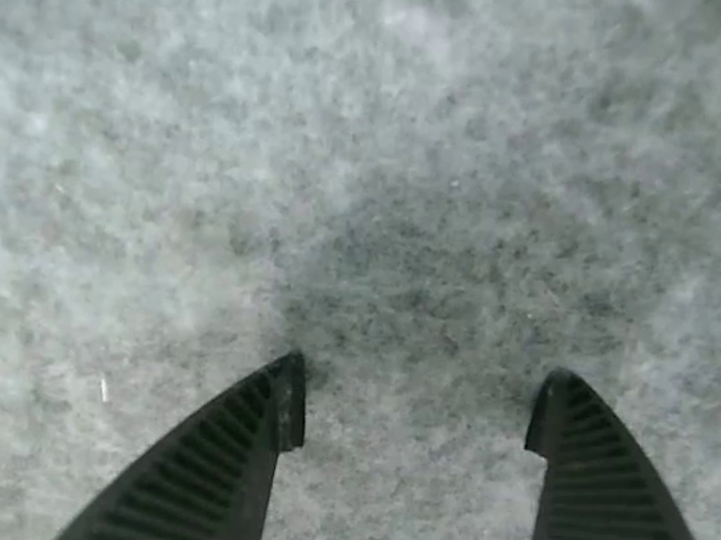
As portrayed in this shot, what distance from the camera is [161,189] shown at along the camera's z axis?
0.347 feet

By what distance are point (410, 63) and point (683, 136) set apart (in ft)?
0.161

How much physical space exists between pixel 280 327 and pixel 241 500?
3.7cm

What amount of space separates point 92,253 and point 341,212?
4.6 centimetres

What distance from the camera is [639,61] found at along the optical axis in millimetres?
100

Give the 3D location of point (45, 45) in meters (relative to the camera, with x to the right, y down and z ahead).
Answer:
(-0.051, -0.036, 0.097)

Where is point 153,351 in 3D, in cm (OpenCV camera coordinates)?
(-4.0, 1.6, 11.7)

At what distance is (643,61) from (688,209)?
0.028 meters

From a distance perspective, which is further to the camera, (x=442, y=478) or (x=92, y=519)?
(x=442, y=478)

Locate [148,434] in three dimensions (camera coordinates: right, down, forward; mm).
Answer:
(-44, 34, 124)

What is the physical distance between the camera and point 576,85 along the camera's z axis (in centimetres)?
10.1

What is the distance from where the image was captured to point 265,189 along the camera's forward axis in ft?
0.349

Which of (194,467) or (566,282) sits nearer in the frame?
(194,467)

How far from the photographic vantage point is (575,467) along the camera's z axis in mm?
96

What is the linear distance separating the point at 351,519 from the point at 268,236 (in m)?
0.067

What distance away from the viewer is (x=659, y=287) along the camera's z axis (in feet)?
0.376

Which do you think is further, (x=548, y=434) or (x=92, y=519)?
(x=548, y=434)

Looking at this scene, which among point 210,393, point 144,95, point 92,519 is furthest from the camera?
point 210,393

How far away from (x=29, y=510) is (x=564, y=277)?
0.123 meters

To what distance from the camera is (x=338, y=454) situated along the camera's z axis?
0.126m

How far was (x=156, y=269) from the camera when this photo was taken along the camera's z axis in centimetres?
11.1

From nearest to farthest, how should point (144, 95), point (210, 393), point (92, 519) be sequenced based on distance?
point (92, 519)
point (144, 95)
point (210, 393)

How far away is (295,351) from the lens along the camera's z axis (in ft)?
0.386
